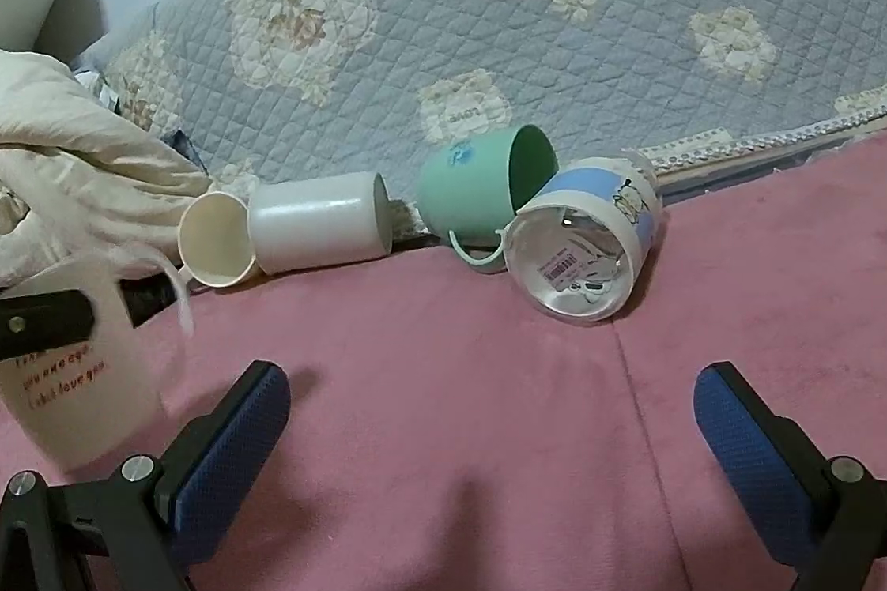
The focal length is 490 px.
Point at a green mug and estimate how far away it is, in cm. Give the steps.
Location: (473, 185)
Opposite edges: (450, 242), (512, 127)
Span in the image = sqrt((512 - 450)**2 + (242 - 127)**2) = 131 px
Physical span ~ 9.5 cm
Depth = focal length * physical span / span in the image = 490 * 9.5 / 131 = 35.5 cm
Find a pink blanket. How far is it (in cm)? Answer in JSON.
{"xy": [491, 513], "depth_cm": 16.6}
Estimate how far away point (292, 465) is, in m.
0.199
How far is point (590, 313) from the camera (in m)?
0.276
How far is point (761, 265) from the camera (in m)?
0.251
